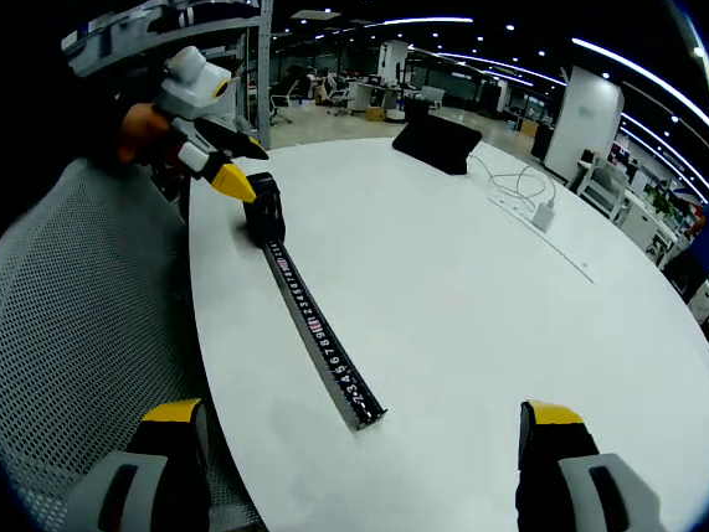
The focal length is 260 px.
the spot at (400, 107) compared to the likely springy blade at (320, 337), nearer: The likely springy blade at (320, 337)
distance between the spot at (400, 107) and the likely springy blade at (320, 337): 5.22m
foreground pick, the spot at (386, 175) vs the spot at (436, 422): The spot at (436, 422)
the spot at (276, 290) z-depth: 0.28m
